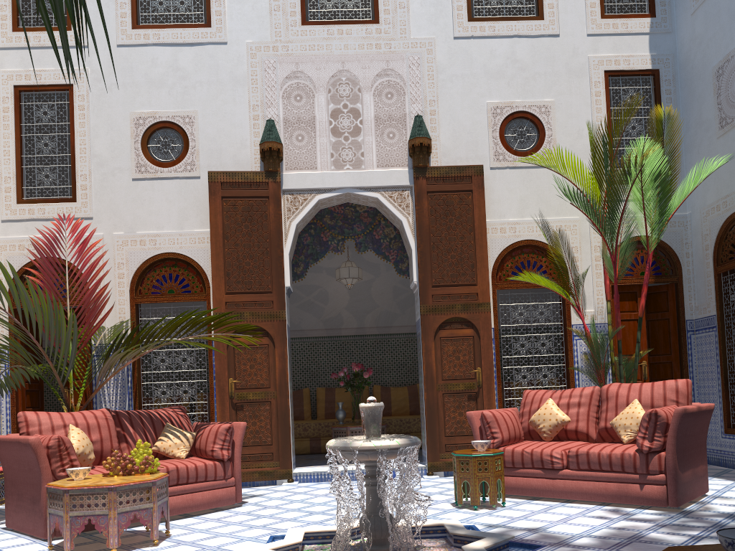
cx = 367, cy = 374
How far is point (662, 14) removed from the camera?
5.31m

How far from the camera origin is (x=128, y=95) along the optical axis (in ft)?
16.8

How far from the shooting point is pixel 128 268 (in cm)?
507

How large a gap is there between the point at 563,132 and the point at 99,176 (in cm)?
383

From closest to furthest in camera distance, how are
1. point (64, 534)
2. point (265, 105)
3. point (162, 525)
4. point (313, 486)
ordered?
point (64, 534), point (162, 525), point (313, 486), point (265, 105)

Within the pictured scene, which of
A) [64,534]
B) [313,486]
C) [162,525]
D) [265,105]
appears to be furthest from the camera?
[265,105]

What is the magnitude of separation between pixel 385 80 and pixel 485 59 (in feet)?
2.84

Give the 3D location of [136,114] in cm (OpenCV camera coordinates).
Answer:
(-188, -212, 512)

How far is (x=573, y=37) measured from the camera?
528 centimetres

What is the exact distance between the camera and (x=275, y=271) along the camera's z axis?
5044 millimetres

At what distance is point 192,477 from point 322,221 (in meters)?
2.59

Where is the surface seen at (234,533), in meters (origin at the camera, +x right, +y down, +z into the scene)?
(-0.69, 0.83, 3.28)

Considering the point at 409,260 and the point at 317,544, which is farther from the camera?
the point at 409,260

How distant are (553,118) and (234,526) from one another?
13.6 ft

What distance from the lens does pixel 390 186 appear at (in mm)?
5171

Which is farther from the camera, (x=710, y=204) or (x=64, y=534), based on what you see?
(x=710, y=204)

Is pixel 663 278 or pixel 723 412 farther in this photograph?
pixel 663 278

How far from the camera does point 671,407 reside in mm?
3515

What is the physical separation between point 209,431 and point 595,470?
239 centimetres

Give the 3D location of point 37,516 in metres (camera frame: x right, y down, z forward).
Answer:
(-1.72, 0.74, 3.27)

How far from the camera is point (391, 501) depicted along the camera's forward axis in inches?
110

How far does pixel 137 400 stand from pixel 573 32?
15.5 feet

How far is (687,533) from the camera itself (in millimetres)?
2792
